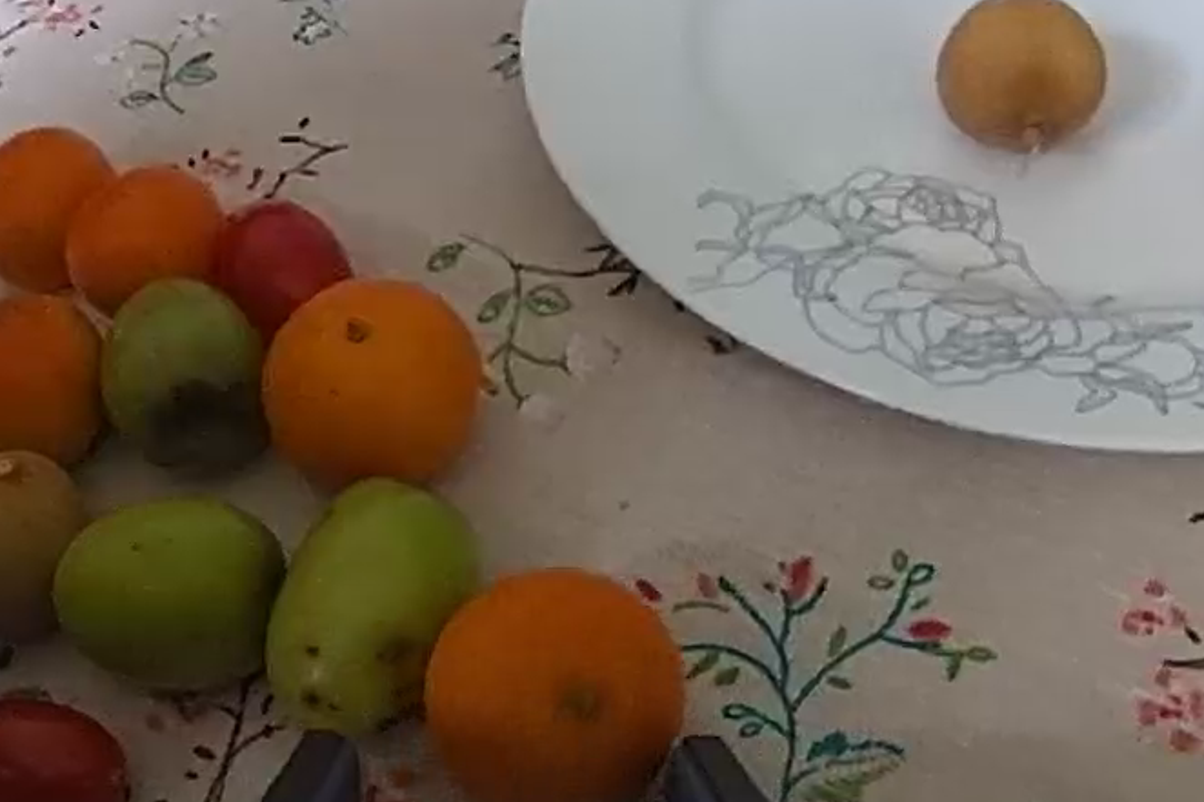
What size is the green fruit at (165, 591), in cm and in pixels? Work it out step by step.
Actual span: about 2.8 cm
Edge pixels: (140, 685), (190, 498)
Span in the image = sqrt((190 - 140)^2 + (685 - 498)^2) = 194 px
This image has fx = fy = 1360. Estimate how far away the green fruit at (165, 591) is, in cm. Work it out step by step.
Distance = focal length * actual span / span in the image = 1360 * 2.8 / 194 = 19.6 cm
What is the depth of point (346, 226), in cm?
24.7
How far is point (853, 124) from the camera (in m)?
0.229
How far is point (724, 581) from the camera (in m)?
0.188
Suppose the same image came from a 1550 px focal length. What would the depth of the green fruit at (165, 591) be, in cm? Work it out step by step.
Distance = focal length * actual span / span in the image = 1550 * 2.8 / 194 = 22.4 cm
